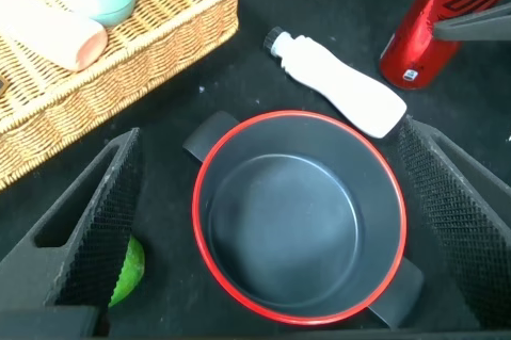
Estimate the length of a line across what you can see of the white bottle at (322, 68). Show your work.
Physical size: about 15.0 cm
Edge pixels: (272, 29), (395, 125)
Size in the image = sqrt((395 - 272)^2 + (125 - 29)^2) = 156 px
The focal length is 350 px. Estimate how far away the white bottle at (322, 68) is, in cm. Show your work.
Depth = focal length * physical size / size in the image = 350 * 15.0 / 156 = 33.7 cm
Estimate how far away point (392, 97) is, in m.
0.31
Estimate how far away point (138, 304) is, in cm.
26.1
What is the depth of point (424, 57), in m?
0.31
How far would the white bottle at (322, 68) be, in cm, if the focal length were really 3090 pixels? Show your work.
Depth = focal length * physical size / size in the image = 3090 * 15.0 / 156 = 297.1 cm
